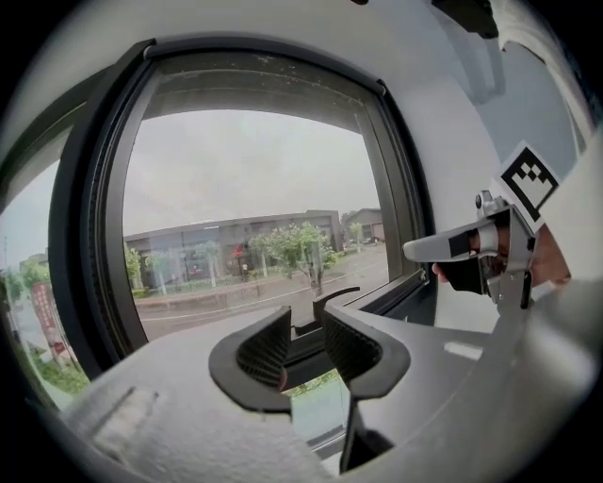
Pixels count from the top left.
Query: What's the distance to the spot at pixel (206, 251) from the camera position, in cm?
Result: The depth of the spot at pixel (206, 251) is 22.4 centimetres.
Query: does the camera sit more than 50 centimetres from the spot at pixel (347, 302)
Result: No
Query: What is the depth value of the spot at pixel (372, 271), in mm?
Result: The spot at pixel (372, 271) has a depth from the camera of 371 millimetres.
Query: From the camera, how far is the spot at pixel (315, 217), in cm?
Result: The spot at pixel (315, 217) is at a depth of 30.6 centimetres.
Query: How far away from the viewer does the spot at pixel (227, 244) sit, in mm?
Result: Looking through the camera, the spot at pixel (227, 244) is about 238 millimetres away.
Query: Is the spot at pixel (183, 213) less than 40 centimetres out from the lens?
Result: Yes
